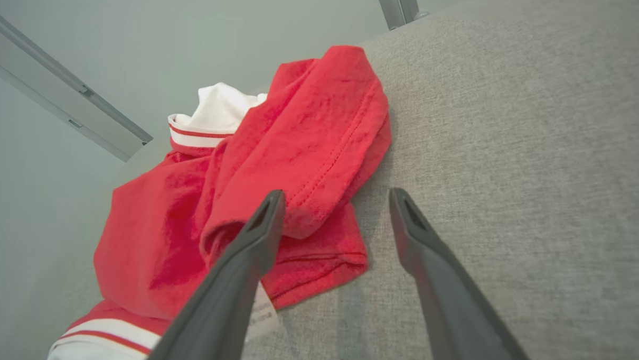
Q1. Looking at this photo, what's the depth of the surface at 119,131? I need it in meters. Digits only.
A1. 0.943

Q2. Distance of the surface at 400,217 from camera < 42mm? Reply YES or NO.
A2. NO.

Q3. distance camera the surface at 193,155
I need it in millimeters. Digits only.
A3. 218

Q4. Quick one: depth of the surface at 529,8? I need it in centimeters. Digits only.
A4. 18.3

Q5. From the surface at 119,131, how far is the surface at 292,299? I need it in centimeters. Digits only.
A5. 110.3

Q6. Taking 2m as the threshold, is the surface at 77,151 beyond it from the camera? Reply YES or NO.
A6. NO.

